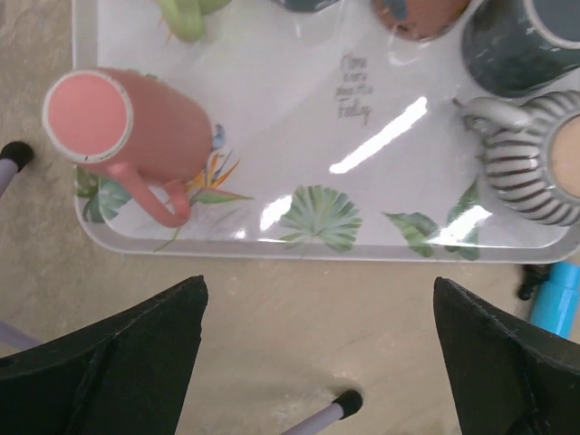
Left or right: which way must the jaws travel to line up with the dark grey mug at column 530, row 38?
right
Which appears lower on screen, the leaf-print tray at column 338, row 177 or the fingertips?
the fingertips
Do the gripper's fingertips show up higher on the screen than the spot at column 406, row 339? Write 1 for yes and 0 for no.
1
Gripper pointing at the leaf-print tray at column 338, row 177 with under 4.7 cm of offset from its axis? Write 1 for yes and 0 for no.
0
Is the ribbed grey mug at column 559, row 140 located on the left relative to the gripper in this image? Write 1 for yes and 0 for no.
0
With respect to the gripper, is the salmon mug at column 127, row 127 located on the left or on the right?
left
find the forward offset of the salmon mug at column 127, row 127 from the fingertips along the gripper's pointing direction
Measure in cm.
11.8 cm
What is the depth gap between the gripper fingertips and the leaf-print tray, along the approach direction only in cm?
17.4 cm
